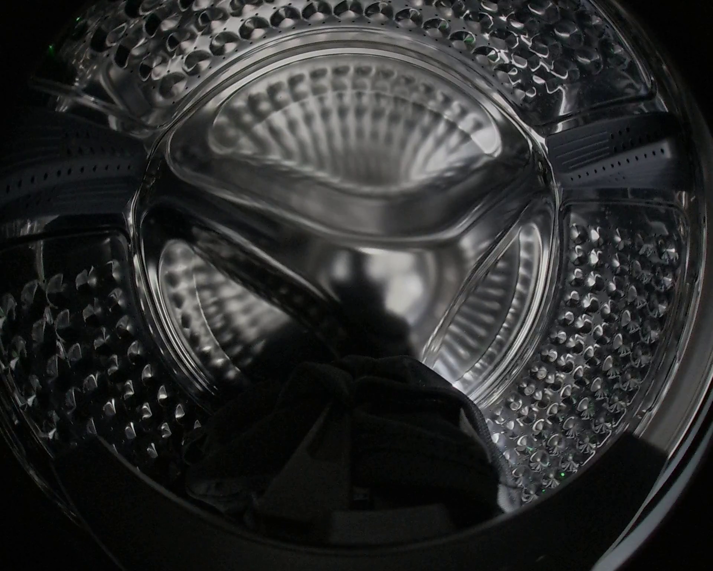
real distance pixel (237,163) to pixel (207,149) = 3 cm
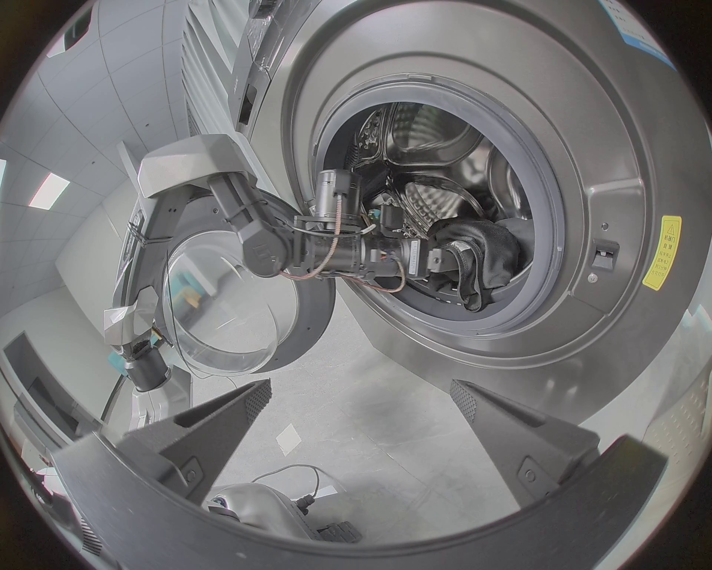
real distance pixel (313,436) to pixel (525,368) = 62 cm
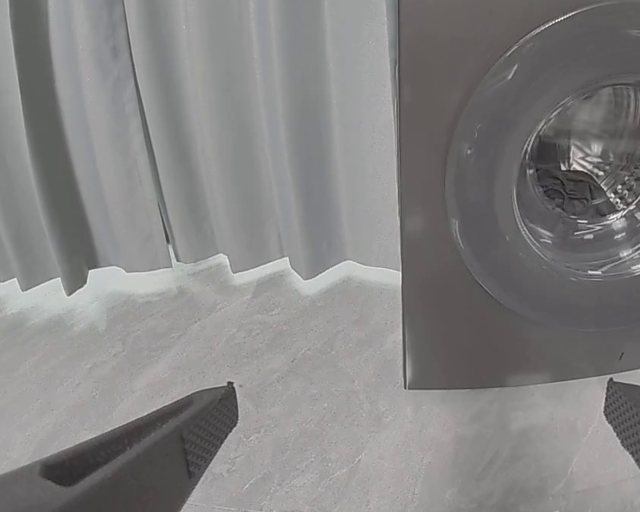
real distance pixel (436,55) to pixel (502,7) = 10 cm
